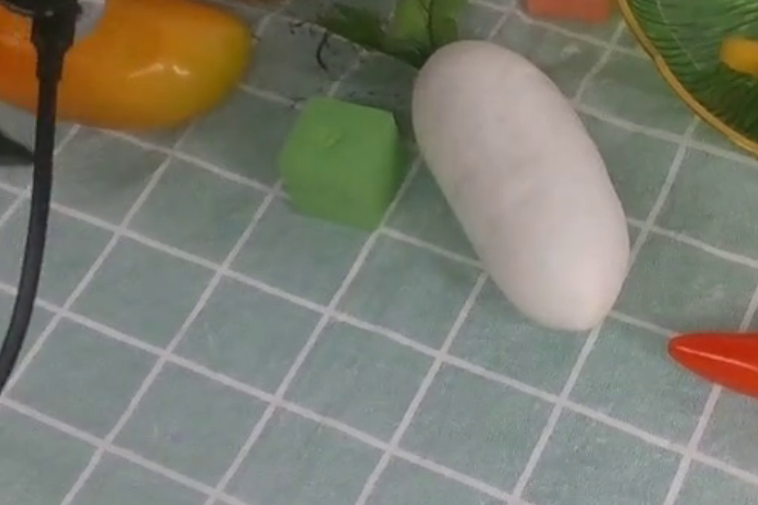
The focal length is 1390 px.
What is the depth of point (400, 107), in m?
0.57
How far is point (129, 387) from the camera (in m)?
0.51
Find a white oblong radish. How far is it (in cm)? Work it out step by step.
Pixel: (515, 161)
Edge pixels: (449, 45), (602, 320)
Apparent size = √((602 - 449)² + (320 - 45)²) = 315 px
Actual size ≈ 11.8 cm
Depth = focal length · actual size / apparent size = 1390 · 11.8 / 315 = 52.1 cm
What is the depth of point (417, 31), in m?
0.54
